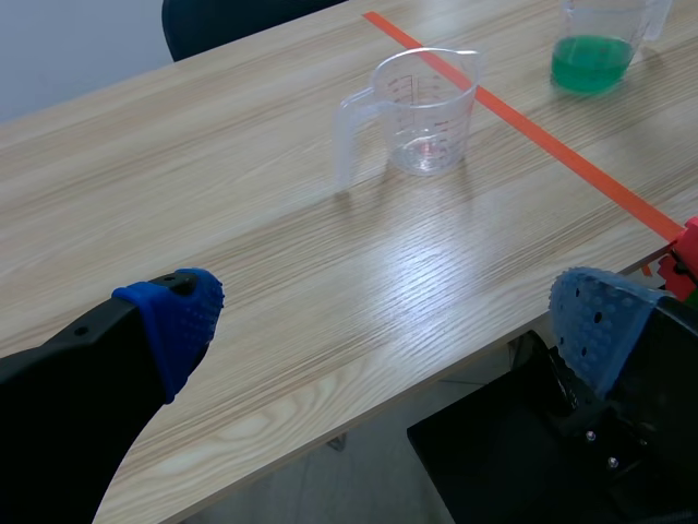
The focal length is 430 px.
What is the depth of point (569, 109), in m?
0.441
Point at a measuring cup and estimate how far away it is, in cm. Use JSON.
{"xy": [422, 109], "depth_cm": 33.8}
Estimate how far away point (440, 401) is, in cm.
101.1
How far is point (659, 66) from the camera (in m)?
0.465
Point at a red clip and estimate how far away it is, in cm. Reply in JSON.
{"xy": [680, 277], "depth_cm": 32.1}
